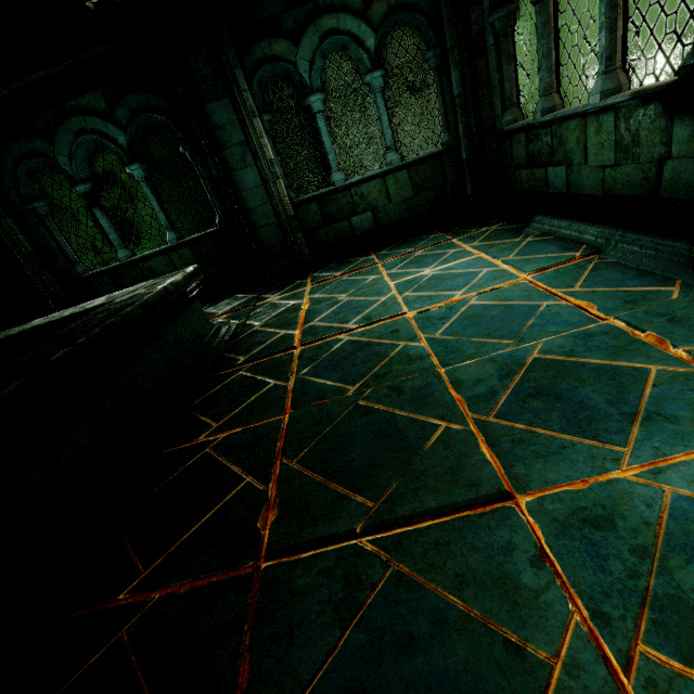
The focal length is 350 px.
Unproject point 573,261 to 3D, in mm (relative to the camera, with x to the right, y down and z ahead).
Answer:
(2107, -793, 3234)

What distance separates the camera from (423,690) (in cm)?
103

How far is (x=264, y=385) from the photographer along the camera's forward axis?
3027 millimetres

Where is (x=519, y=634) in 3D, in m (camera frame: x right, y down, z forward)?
(0.53, 0.89, 1.07)

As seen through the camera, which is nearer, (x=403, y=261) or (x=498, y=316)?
(x=498, y=316)

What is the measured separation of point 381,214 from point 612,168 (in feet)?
10.9

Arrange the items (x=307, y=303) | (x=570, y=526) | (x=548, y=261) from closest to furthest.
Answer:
1. (x=570, y=526)
2. (x=548, y=261)
3. (x=307, y=303)

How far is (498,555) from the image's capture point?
128 centimetres

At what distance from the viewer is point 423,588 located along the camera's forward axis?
1264 millimetres

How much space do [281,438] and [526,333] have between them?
1882 mm

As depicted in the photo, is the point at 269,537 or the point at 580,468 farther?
the point at 269,537

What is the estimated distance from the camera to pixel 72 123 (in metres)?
5.14

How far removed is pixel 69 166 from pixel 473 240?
624cm

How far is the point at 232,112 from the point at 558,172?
4401 mm

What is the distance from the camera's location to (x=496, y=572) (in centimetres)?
124

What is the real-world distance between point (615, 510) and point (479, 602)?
617 millimetres

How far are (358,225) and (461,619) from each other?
5.74 m

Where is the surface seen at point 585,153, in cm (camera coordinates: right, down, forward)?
(247, -201, 360)

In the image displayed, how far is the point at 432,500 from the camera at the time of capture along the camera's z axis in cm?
152

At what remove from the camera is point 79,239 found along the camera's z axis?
48062 mm

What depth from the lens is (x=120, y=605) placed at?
161 centimetres

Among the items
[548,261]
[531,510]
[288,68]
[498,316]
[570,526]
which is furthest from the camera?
[288,68]

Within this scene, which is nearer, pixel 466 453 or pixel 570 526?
pixel 570 526
